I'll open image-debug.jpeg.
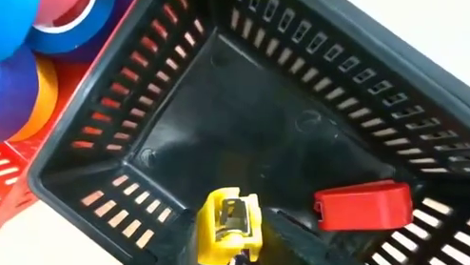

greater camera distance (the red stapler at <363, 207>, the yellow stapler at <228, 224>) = red stapler
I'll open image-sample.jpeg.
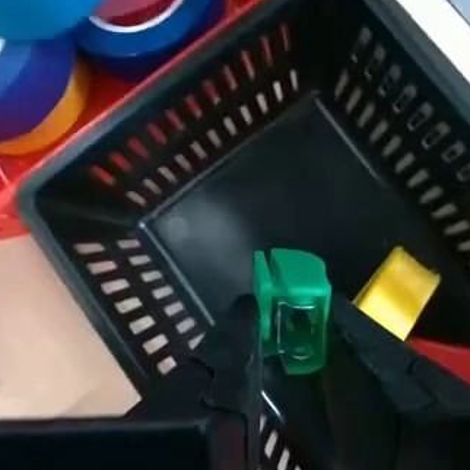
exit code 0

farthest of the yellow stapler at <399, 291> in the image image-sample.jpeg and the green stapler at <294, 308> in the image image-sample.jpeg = yellow stapler
